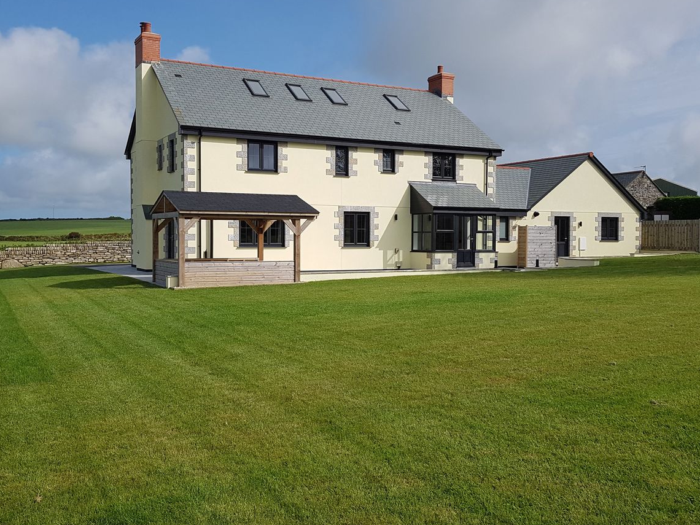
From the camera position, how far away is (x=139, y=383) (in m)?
7.69

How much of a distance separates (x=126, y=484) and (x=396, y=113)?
26493 millimetres

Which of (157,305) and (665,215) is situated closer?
(157,305)

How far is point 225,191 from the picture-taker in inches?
959

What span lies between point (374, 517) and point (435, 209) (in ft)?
77.1

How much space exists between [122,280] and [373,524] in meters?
20.1

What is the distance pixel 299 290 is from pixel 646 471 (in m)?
13.7

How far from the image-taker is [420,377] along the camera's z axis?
761cm

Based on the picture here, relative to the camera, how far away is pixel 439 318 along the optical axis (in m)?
12.0

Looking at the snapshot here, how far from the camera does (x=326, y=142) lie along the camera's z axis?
26.3 m

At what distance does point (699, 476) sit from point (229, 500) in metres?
3.25

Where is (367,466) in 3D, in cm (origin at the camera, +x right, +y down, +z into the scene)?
(13, 154, 495)

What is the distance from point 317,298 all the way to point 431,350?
6850mm

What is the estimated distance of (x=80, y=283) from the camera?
69.0ft

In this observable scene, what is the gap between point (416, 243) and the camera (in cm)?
2858

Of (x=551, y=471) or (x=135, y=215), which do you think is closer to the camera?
(x=551, y=471)

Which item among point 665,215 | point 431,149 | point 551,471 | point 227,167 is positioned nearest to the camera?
point 551,471

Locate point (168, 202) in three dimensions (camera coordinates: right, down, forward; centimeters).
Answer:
(-597, -198, 2121)

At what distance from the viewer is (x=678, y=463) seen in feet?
15.9

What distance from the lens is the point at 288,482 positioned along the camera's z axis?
15.4ft

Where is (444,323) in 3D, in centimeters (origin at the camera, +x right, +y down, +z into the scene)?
(163, 105, 1138)

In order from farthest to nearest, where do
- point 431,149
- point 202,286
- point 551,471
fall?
point 431,149 → point 202,286 → point 551,471
